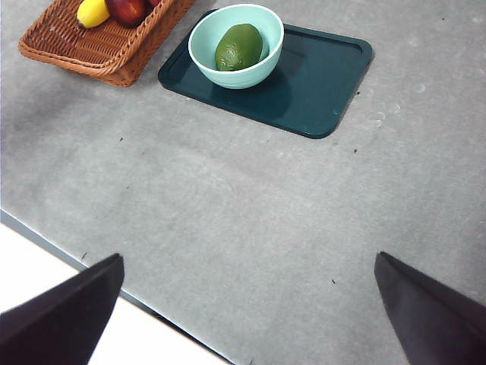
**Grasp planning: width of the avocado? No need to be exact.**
6 centimeters

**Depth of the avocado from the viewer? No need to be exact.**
42 centimeters

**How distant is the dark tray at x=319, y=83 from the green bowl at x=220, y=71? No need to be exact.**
13 centimeters

